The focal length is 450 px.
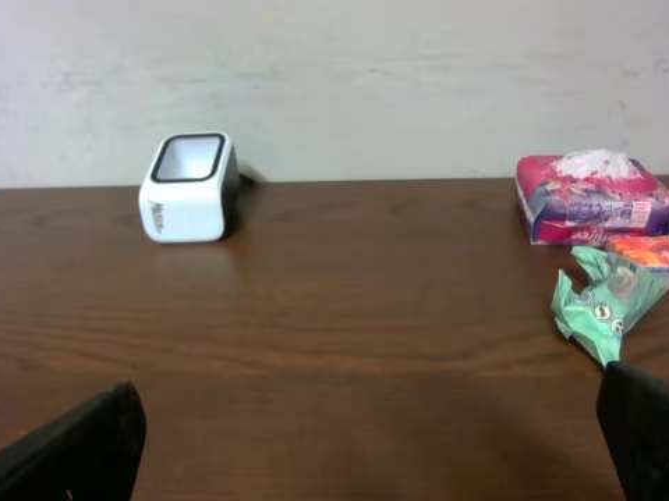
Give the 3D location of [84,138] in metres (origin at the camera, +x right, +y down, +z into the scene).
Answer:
(-0.333, -0.150, 0.618)

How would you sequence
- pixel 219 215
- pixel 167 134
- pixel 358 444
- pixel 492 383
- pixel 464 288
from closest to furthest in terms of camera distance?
pixel 358 444 < pixel 492 383 < pixel 464 288 < pixel 219 215 < pixel 167 134

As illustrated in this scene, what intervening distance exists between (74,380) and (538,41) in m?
0.56

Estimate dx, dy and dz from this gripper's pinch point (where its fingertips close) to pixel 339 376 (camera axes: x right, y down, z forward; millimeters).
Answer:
(-1, 56, 231)

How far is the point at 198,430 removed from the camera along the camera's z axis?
29.8cm

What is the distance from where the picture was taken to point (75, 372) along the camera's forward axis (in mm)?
355

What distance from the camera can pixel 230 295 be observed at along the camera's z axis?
42.3 centimetres

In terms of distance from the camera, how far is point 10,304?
441 mm

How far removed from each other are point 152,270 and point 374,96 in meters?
0.32

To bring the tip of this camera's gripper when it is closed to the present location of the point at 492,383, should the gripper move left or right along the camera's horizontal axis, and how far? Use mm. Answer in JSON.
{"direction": "right", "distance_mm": 105}

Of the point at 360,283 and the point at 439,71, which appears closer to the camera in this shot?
the point at 360,283

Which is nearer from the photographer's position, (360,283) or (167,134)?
(360,283)

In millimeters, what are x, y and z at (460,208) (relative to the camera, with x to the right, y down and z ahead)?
(153, -51, 538)

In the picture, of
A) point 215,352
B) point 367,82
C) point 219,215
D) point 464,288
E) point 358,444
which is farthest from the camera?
point 367,82

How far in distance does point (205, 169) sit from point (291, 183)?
166mm

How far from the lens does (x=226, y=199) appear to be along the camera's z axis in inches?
19.54

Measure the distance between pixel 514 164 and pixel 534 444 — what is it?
40.7cm

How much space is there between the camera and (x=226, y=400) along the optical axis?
0.32 metres

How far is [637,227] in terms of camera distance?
416 mm

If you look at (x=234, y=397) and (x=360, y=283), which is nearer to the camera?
(x=234, y=397)

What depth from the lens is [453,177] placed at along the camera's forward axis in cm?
59.8

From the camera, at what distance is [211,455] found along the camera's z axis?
0.28m

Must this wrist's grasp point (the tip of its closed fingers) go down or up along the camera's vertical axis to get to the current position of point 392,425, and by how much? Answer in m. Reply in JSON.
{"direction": "down", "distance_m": 0.077}

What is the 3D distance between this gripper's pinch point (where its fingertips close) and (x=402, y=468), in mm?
193

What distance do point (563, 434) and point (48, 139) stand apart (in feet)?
2.25

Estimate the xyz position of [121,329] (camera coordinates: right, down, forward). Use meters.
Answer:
(-0.181, 0.067, 0.395)

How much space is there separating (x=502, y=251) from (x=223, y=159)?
308mm
